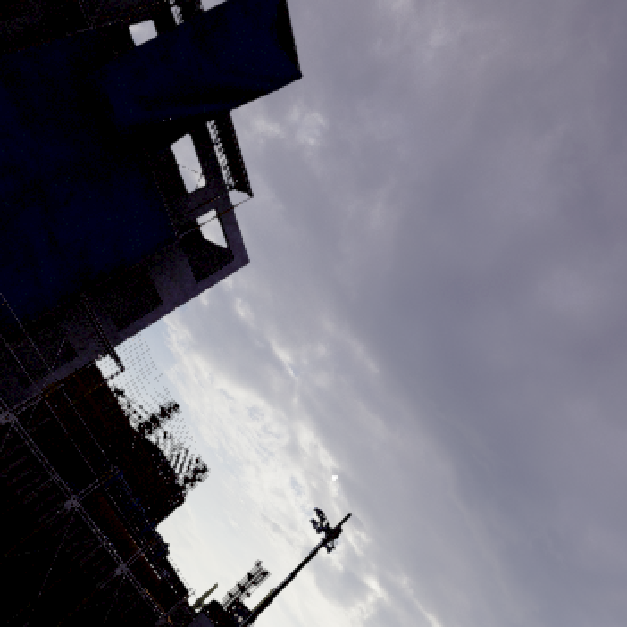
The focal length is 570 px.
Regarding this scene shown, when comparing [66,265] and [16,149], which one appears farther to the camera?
[66,265]

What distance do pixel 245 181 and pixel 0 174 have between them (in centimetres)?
928

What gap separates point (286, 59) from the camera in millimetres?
23459

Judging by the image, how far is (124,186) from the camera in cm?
2116

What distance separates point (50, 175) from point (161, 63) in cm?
535

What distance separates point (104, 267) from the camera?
2184cm

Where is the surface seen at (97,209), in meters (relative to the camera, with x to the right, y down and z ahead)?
(-7.54, -3.75, 20.82)

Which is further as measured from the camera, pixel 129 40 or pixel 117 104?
pixel 129 40

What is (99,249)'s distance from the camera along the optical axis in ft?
70.3

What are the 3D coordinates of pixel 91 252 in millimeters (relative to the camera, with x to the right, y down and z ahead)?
(-7857, -2280, 21300)

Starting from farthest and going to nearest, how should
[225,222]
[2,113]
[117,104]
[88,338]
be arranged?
[225,222] > [88,338] > [117,104] > [2,113]

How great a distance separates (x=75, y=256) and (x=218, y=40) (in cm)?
942

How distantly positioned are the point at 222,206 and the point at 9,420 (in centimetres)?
1330

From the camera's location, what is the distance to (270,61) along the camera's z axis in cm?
2297

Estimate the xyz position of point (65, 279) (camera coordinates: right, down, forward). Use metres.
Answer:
(-8.64, -1.30, 21.03)

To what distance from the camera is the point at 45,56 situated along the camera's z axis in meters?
17.9

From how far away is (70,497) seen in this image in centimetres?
2064

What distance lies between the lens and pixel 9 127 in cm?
1807

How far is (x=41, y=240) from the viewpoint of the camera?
19982 millimetres

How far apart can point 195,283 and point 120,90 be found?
32.1 feet

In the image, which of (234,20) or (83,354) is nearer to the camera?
(234,20)

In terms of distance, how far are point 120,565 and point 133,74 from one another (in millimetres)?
16820

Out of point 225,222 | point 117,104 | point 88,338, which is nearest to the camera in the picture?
point 117,104
